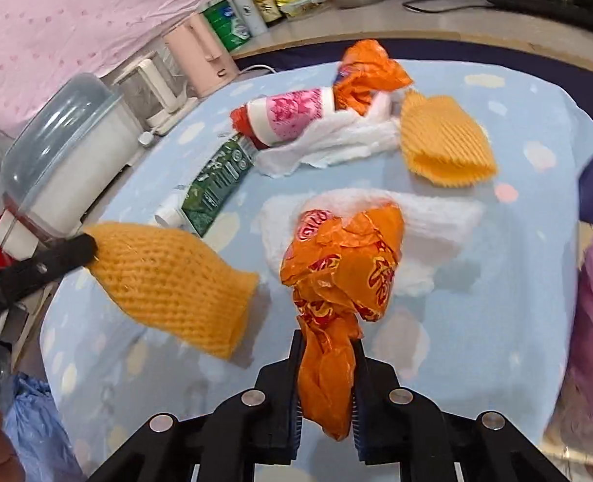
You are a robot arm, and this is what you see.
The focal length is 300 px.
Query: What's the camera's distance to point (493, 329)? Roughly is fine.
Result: 15 cm
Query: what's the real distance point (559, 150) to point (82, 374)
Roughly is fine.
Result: 57 cm
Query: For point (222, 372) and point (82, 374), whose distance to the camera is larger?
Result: point (82, 374)
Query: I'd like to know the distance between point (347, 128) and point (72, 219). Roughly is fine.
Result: 73 cm
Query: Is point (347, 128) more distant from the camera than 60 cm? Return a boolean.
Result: false
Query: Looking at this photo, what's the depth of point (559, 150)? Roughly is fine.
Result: 19 cm
